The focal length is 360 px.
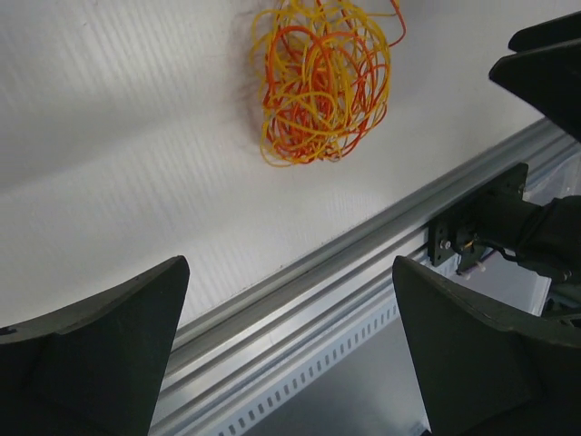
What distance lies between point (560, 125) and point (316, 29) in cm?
15.4

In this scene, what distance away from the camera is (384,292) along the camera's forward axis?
0.416m

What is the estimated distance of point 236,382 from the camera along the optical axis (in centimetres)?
33.3

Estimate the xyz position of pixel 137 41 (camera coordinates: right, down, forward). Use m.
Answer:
(-0.081, -0.096, 0.185)

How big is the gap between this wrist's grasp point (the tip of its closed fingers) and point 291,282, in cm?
17.9

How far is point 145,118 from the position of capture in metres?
0.202

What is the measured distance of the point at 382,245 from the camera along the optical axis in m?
0.383

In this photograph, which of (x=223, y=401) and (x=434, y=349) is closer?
(x=434, y=349)

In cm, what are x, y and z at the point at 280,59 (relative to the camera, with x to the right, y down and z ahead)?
(-0.8, -10.4, 22.4)

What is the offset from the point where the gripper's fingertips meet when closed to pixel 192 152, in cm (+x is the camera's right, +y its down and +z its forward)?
(-6.2, -6.2, 7.5)

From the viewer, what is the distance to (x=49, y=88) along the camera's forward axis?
0.564ft

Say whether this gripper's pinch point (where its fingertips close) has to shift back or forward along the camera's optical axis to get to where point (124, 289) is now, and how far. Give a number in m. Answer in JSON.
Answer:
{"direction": "back", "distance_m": 0.045}

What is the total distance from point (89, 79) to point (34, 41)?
2.5cm

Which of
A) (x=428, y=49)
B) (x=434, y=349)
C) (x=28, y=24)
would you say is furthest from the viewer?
(x=428, y=49)

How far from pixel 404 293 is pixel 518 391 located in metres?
0.069

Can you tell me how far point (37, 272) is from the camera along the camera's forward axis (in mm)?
201

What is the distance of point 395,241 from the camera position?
393 mm

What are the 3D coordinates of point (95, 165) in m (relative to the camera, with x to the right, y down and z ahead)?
(-0.110, -0.032, 0.197)

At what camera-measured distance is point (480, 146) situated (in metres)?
0.418

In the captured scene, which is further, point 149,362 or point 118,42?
point 118,42

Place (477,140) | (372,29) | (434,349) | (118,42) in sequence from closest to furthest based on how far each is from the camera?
(434,349) < (118,42) < (372,29) < (477,140)

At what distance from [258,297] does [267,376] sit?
3.91 inches

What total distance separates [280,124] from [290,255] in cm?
12.0

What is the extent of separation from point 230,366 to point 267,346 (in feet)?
0.128

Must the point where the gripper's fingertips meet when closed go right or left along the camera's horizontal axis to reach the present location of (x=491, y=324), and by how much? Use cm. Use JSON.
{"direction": "right", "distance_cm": 4.6}

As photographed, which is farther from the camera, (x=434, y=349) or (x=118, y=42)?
(x=118, y=42)

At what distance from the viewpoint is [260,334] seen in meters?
0.328
